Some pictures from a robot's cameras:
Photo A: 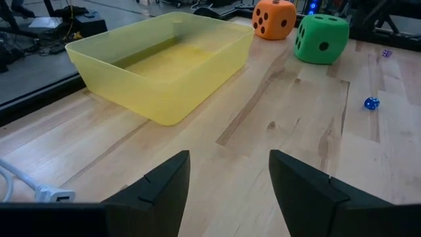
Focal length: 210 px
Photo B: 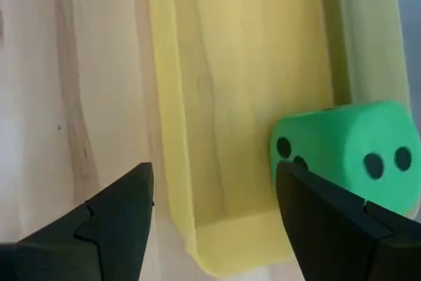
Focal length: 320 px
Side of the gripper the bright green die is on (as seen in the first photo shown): right
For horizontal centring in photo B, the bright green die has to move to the left.
